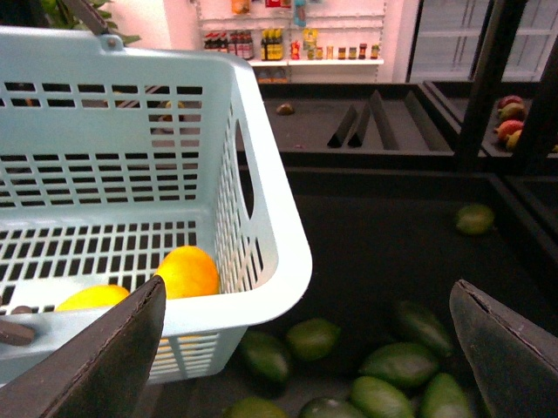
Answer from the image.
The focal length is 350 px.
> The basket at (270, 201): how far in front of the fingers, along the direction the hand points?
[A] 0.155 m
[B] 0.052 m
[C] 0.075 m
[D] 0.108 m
[D] 0.108 m
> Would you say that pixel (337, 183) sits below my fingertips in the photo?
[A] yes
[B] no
[B] no
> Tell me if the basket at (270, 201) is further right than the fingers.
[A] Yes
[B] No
[B] No
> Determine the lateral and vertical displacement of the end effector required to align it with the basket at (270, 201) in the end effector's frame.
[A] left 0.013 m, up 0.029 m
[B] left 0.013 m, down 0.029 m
[B] left 0.013 m, down 0.029 m
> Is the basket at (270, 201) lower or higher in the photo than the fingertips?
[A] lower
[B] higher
[B] higher
